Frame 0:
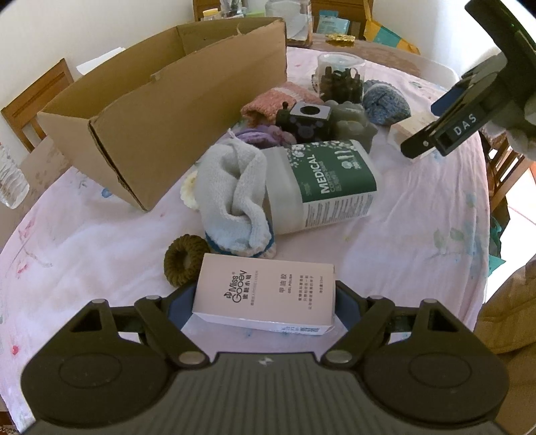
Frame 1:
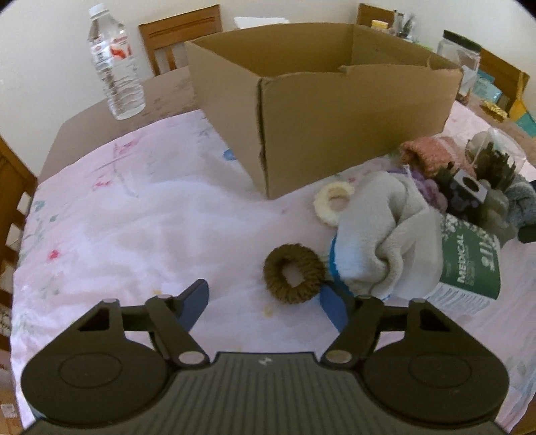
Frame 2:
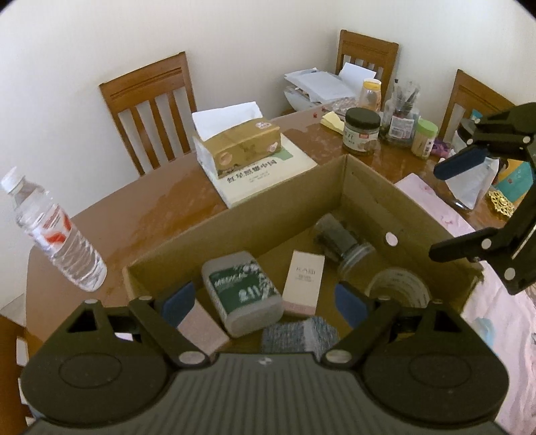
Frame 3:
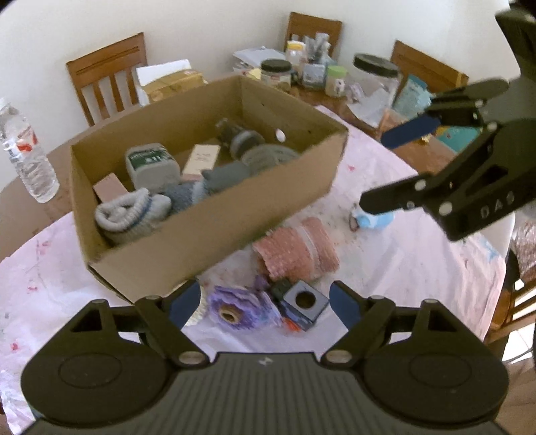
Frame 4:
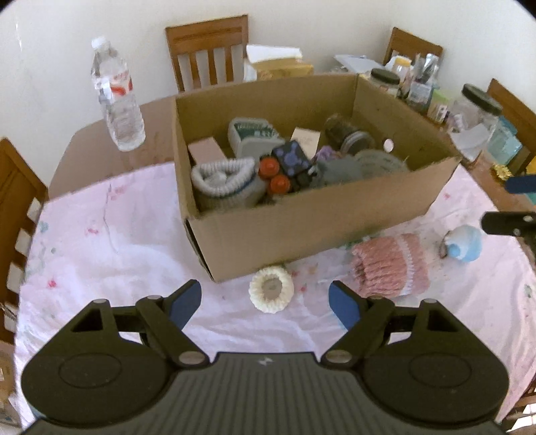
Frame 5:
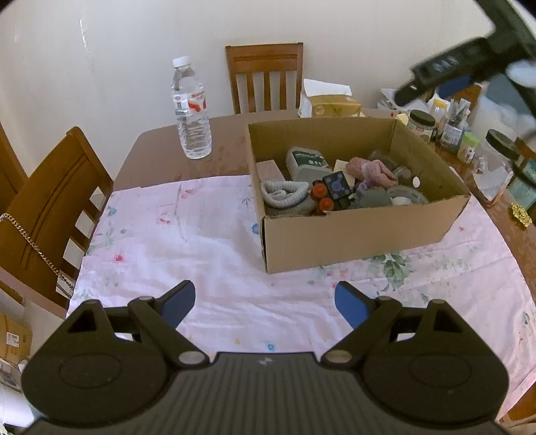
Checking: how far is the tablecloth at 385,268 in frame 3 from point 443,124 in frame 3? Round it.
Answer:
18 centimetres.
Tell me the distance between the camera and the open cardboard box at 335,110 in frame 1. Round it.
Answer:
16 centimetres.
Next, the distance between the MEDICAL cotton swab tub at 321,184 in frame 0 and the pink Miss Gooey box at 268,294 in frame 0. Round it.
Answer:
8 centimetres.
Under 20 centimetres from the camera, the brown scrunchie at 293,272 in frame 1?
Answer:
Yep.
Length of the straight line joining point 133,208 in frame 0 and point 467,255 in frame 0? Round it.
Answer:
30 centimetres.
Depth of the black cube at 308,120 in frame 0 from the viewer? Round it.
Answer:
19 centimetres.
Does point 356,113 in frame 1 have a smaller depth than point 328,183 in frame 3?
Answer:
Yep.
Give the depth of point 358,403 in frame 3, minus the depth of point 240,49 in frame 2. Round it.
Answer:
-92 centimetres.
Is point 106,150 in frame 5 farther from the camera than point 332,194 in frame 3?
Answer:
Yep.
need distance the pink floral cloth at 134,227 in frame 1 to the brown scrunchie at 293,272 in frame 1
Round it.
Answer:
14 centimetres.
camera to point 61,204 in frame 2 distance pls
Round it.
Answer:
94 centimetres.
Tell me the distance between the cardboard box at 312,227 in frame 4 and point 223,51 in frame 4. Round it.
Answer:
116 centimetres.
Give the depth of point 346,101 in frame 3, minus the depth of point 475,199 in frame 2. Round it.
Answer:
13 centimetres.
